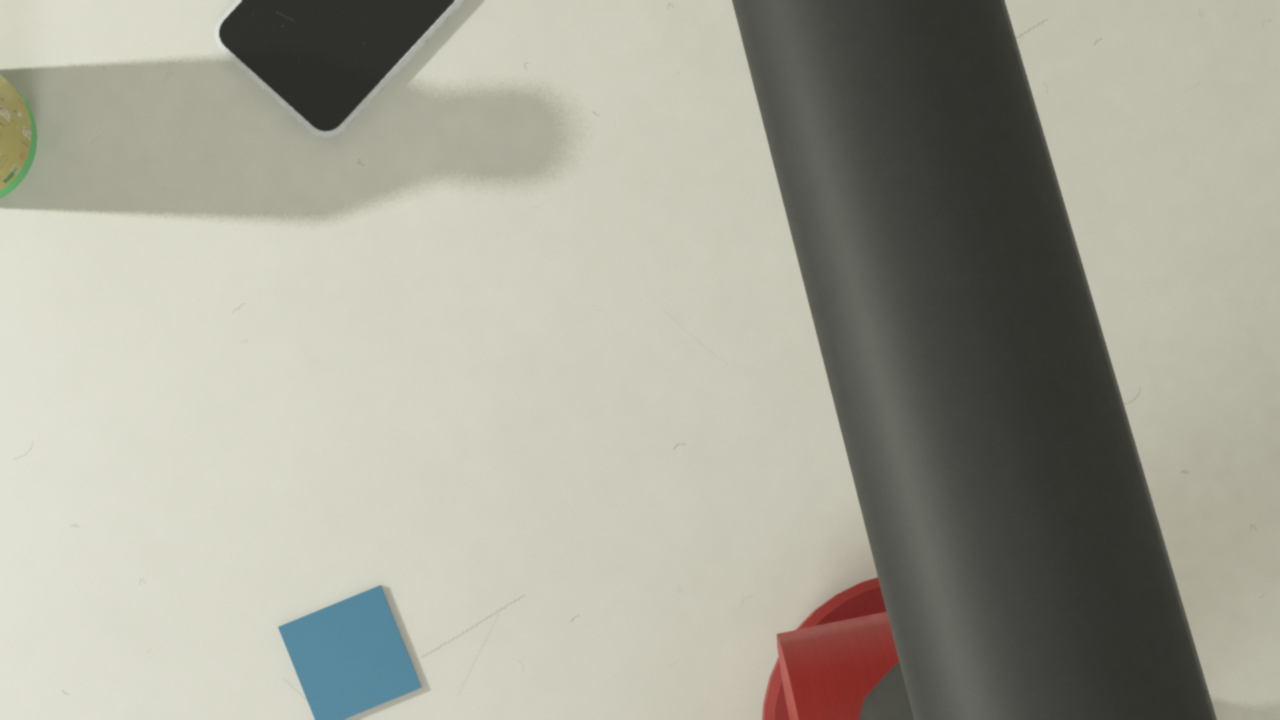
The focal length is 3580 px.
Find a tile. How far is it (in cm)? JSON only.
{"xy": [350, 656], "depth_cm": 148.1}
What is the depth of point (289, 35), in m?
1.498
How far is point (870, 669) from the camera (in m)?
1.340
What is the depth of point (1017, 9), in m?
1.507
